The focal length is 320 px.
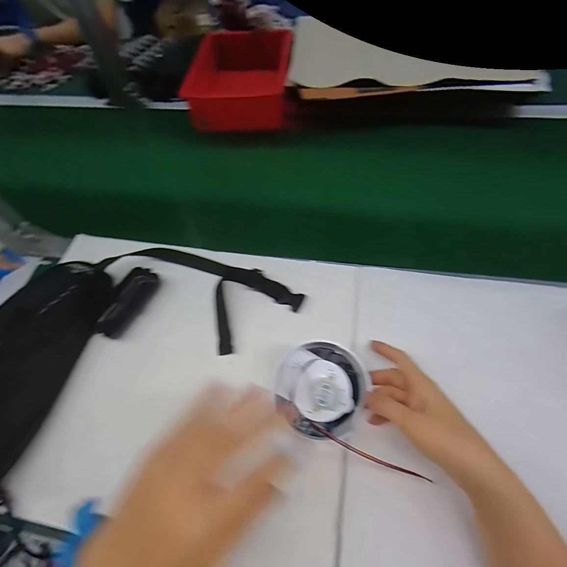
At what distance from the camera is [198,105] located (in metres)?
0.66

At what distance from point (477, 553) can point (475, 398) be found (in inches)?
9.33

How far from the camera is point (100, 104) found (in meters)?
0.83

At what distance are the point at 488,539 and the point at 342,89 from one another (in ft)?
2.38

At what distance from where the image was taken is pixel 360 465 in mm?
347

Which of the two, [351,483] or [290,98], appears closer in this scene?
[351,483]

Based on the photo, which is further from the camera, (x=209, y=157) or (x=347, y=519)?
(x=209, y=157)

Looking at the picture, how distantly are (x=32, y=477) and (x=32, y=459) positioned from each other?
0.063 feet

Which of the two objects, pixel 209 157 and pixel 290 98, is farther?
pixel 209 157

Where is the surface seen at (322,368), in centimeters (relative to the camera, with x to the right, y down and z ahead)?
(4.3, 9.4, 35.2)

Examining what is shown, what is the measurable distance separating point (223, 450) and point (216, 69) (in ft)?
2.57

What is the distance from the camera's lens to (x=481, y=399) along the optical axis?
479 millimetres

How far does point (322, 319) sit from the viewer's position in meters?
0.45

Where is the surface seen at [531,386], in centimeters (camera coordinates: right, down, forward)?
(33.9, 14.1, 43.2)

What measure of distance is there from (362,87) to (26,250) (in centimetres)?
70.0

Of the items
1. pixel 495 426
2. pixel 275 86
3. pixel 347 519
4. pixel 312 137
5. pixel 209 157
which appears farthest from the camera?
pixel 209 157

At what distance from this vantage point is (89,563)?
0.697ft

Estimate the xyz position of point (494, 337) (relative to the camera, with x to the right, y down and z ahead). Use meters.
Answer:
(0.326, 0.083, 0.488)

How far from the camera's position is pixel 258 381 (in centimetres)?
40.9

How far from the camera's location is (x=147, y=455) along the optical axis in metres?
0.24

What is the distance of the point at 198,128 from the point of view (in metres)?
0.69

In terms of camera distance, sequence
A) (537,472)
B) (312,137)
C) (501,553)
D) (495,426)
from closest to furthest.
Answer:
(501,553)
(537,472)
(495,426)
(312,137)

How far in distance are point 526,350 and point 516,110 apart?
57.0cm
